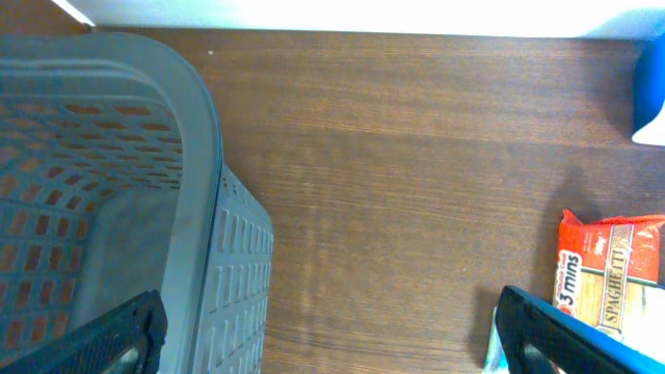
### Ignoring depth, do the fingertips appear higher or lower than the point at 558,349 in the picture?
In the picture, the fingertips appear higher than the point at 558,349.

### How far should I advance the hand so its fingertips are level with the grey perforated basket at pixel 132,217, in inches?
I'd say 11.9 inches.

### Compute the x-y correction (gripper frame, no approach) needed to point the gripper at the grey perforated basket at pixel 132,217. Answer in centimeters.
Move 26.2 centimeters to the left and 15.5 centimeters down.

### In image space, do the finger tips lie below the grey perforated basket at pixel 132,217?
Yes.

